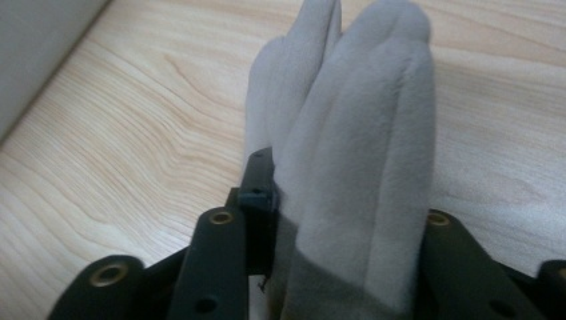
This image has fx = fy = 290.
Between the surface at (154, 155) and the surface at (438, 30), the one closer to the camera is the surface at (438, 30).
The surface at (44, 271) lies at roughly 5.8 in from the camera.
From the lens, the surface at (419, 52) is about 2.5 in away.
